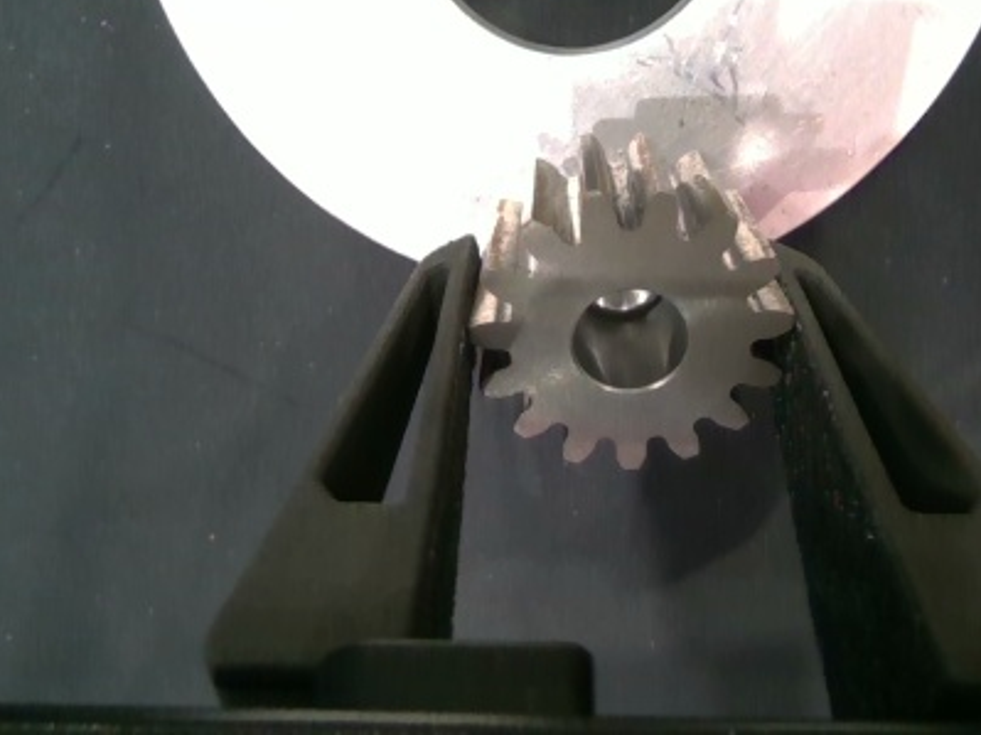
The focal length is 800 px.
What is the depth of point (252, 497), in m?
0.191
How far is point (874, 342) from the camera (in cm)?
9.6
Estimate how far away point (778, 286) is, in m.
0.108
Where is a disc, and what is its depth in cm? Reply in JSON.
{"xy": [397, 106], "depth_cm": 14.4}
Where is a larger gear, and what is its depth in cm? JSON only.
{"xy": [601, 291], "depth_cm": 10.2}
